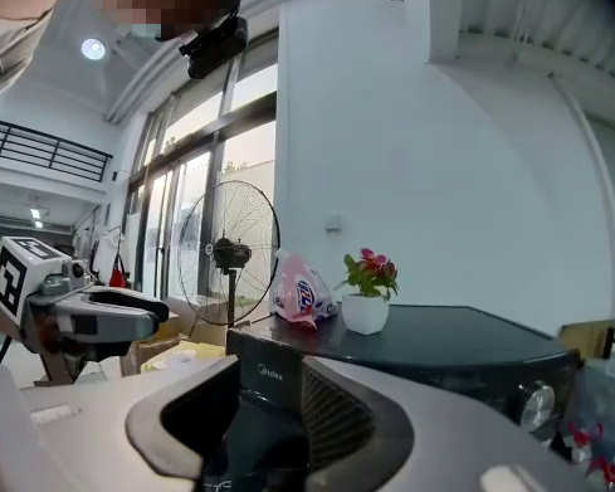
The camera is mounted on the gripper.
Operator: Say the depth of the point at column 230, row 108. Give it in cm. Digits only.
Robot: 185.7
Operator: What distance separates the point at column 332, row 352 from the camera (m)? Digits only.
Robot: 0.230
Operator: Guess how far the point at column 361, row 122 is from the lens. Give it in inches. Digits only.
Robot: 41.2
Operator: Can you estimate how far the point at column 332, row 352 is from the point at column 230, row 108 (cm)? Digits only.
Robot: 253.9
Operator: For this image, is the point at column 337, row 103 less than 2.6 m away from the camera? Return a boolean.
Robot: True
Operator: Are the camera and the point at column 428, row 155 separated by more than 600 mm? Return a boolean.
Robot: True
